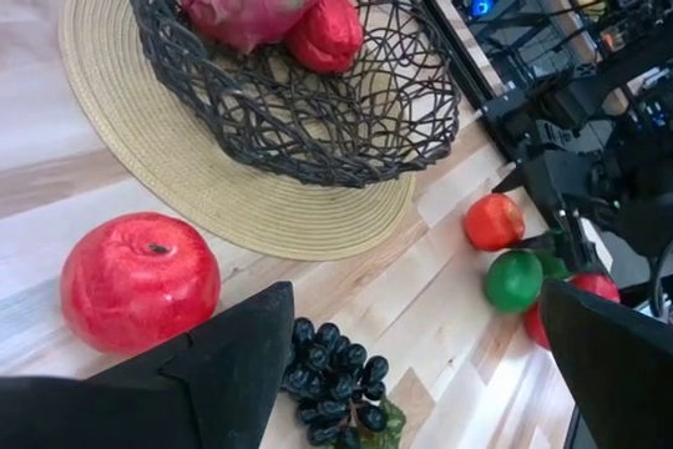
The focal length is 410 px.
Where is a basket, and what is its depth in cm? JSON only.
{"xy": [353, 129], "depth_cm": 46.3}
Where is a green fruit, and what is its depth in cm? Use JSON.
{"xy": [514, 284], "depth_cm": 48.8}
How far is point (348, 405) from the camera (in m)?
0.295
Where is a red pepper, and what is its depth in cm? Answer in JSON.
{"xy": [324, 38], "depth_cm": 39.9}
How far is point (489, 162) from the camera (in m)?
0.671
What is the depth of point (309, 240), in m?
0.374
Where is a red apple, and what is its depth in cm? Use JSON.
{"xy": [140, 276], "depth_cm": 20.6}
